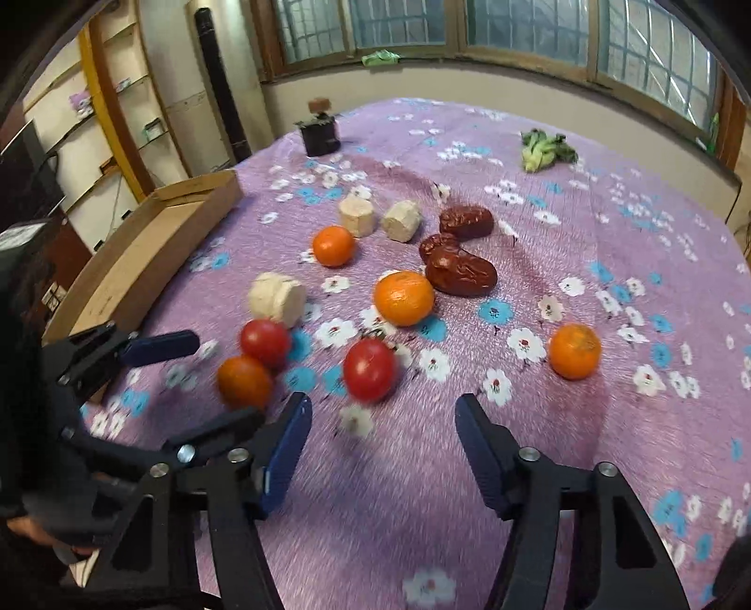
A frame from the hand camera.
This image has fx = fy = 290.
If the red tomato at (369, 373) were perfectly sharp in this shot, would any blur on the dark small motor come from it being in front of the focus or behind the focus?
Answer: Behind the focus
Rotate this image 180 degrees: would the dark small motor then appear higher than the red tomato at (369, 373)?
Answer: No
Which vertical line of a 3x3 composition grid lies closer to the cardboard tray at (204, 202): left or right?
Answer: Left
Is it correct to say that the dark small motor sits farther from the camera than the red tomato at (369, 373)?
Answer: Yes
If I poke the cardboard tray at (204, 202) on its left side, will it slide toward the centre of the photo?
Answer: Yes
